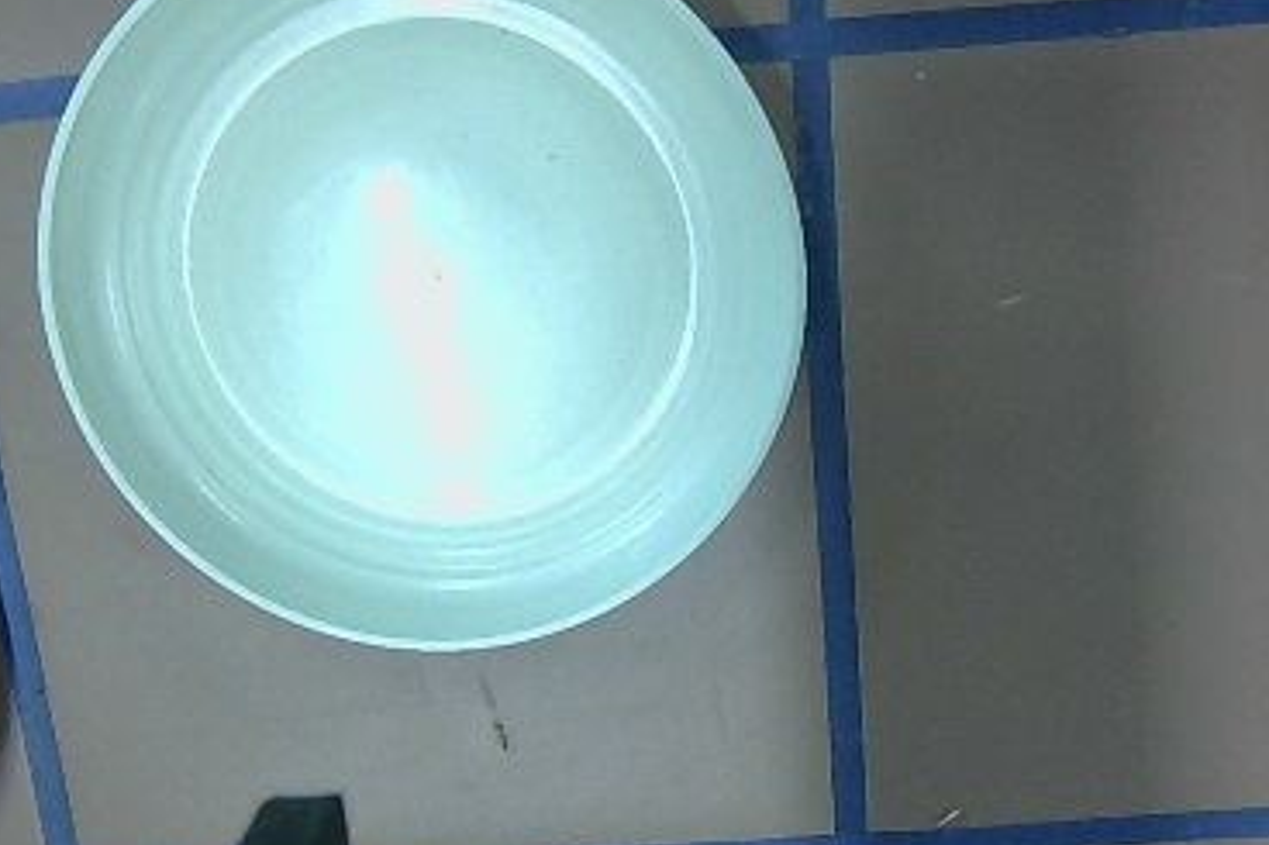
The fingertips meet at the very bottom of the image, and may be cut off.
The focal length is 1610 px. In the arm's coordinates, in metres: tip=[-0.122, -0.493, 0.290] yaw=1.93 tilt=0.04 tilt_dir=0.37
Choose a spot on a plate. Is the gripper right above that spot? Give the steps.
Plate: at (425, 236)
Going straight down, the gripper lands at: (784, 333)
Offset right in the picture ≈ -0.093 m
Offset up in the picture ≈ 0.024 m
Picture right, in the arm's axes = (cos(yaw), sin(yaw)) = (cos(1.93), sin(1.93)) = (-0.352, 0.936)
Picture up, in the arm's axes = (-sin(yaw), cos(yaw)) = (-0.936, -0.352)
Move = offset right · picture right + offset up · picture up = -0.093 · (-0.352, 0.936) + 0.024 · (-0.936, -0.352) = (0.010, -0.095) m
Goal = tip + move = (-0.122, -0.493) + (0.010, -0.095) = (-0.112, -0.588) m
Length of the move = √(0.010² + (-0.095)²) = 0.096 m
Lined up (within 0.02 m)? 0.096 ≥ 0.02, so no
